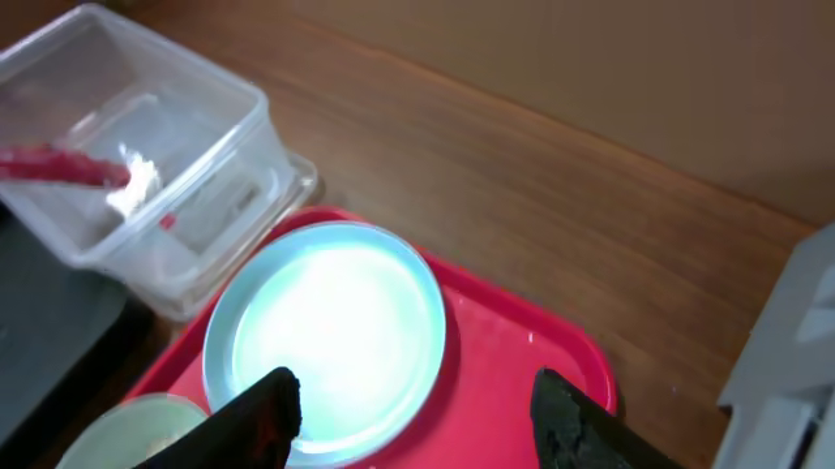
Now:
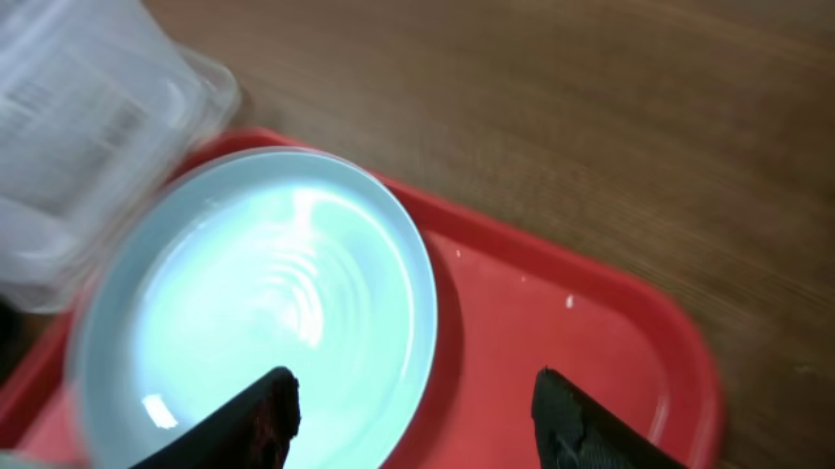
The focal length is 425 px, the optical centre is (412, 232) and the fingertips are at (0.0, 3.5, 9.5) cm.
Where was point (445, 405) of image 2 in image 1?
[444, 402]
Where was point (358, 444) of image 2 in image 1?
[383, 419]
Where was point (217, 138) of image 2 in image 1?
[302, 210]
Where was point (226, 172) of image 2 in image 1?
[311, 234]
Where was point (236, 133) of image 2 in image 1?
[318, 208]
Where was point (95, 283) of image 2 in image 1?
[215, 300]
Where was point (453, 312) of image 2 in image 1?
[455, 339]
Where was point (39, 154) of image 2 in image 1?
[200, 214]
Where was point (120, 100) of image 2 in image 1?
[248, 183]
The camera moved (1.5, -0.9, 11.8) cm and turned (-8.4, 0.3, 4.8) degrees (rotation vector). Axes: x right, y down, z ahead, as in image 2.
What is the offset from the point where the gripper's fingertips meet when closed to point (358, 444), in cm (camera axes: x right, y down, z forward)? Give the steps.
Match in image 1: (383, 419)
Lens distortion: small
With the camera's turn undone = (383, 419) rotated by (8.4, -0.3, -4.8) degrees = (395, 350)
Parallax in y = 350 - 444 = -94 px
Pixels from centre = 350 - 232 = 118 px
Depth = (focal length * move down - pixels from centre * move ahead) / parallax = (425 * (-0.9) - 118 * 11.8) / (-94) = (-382.5 - 1392.4) / (-94) = -1774.9 / (-94) = 18.9 cm
Right of the camera = (x - centre x) * depth / focal length = (358 - 412) * 18.9 / 425 = -2.4 cm
Down from the camera = (y - centre y) * depth / focal length = (444 - 232) * 18.9 / 425 = 9.4 cm
Offset = (right, down, depth) - fingertips = (-2.4, 9.4, 18.9) - (0.0, 3.5, 9.5) = (-2.4, 5.9, 9.4) cm
Is that point where the fingertips would close? no
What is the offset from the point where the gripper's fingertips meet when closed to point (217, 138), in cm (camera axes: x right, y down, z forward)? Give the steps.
Match in image 1: (302, 210)
Lens distortion: small
With the camera's turn undone = (302, 210) rotated by (8.4, -0.3, -4.8) degrees = (294, 156)
Parallax in x = 294 - 217 = 77 px
Pixels from centre = 294 - 412 = -118 px
Depth = (focal length * move right - pixels from centre * move ahead) / parallax = (425 * 1.5 - (-118) * 11.8) / 77 = (637.5 - (-1392.4)) / 77 = 2029.9 / 77 = 26.4 cm
Right of the camera ~ -12.3 cm
Down from the camera ~ -5.9 cm
Offset = (right, down, depth) - fingertips = (-12.3, -5.9, 26.4) - (0.0, 3.5, 9.5) = (-12.3, -9.4, 16.9) cm
Is that point where the fingertips would close? no
